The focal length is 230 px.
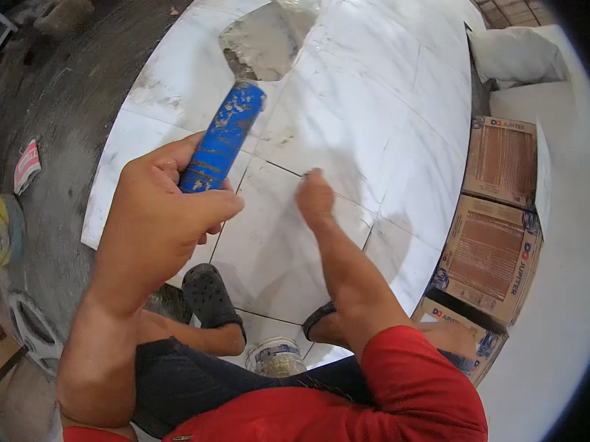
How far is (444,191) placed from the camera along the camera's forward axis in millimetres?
754

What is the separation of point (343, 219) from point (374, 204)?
0.370 feet

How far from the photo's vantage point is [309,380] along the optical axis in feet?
1.112

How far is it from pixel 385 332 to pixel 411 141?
0.656 metres

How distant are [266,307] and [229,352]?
181 millimetres

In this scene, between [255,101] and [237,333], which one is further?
[237,333]

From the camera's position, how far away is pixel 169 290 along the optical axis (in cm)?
56.3

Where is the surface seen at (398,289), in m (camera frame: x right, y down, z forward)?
(0.378, 0.244, 0.735)

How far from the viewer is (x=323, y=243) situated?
41.1 cm

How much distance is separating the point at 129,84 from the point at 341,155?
65.0cm

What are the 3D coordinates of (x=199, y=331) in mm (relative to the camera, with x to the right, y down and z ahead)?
(-178, 213, 371)

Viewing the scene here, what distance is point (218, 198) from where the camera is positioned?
0.148 metres

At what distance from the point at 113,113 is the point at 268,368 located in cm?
83.9

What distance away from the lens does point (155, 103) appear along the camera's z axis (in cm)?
44.4

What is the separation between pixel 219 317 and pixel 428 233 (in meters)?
0.751

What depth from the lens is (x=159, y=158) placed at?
0.131 metres

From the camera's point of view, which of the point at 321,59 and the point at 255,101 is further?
the point at 321,59

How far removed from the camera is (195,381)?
0.742 feet

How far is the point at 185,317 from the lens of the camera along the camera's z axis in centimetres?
59.0

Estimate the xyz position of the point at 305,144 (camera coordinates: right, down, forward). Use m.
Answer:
(0.030, -0.198, 0.575)
